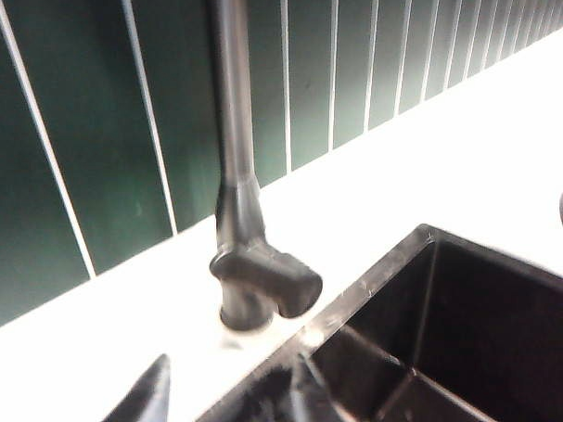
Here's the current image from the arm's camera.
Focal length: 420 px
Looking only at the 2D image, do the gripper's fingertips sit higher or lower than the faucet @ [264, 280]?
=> lower
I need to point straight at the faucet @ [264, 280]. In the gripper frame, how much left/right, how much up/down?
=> 0.2cm to the right and 8.7cm down
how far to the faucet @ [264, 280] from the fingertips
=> 16.0cm
